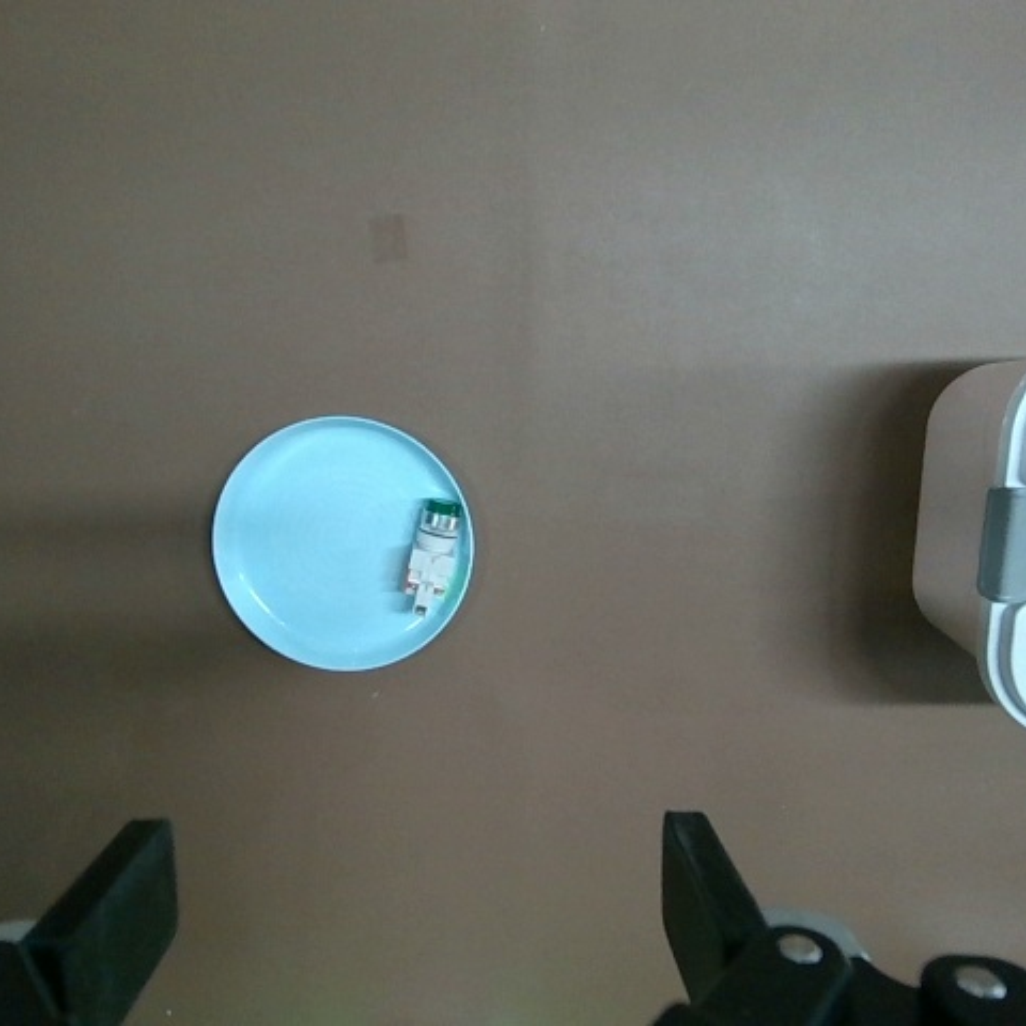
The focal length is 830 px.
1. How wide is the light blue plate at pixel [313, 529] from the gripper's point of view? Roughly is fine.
18 centimeters
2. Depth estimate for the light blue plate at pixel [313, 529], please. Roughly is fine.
60 centimeters
